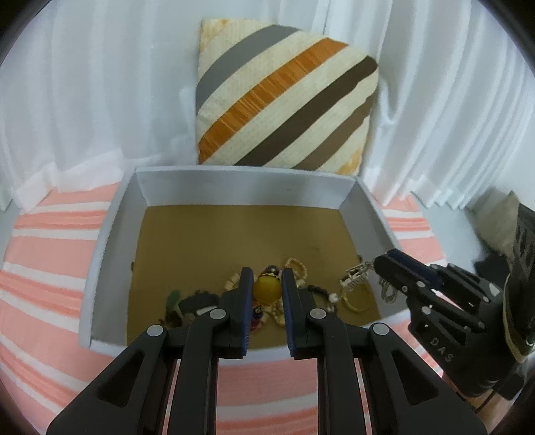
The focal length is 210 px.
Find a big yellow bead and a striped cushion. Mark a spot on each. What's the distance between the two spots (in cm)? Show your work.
Big yellow bead: pixel (268, 287), depth ≈ 10.8 cm
Striped cushion: pixel (285, 97), depth ≈ 31.0 cm
Offset across the image ≈ 25.1 cm
Depth offset = 31.0 - 10.8 = 20.2 cm
Distance = √(offset across the image² + depth offset²) = √(25.1² + 20.2²) = 32.2 cm
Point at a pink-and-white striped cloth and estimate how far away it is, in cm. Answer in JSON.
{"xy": [268, 392], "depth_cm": 21.9}
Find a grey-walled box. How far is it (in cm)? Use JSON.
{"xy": [143, 187], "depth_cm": 34.6}
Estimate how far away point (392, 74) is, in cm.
31.1
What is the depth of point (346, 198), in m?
0.457
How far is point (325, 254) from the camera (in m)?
0.394
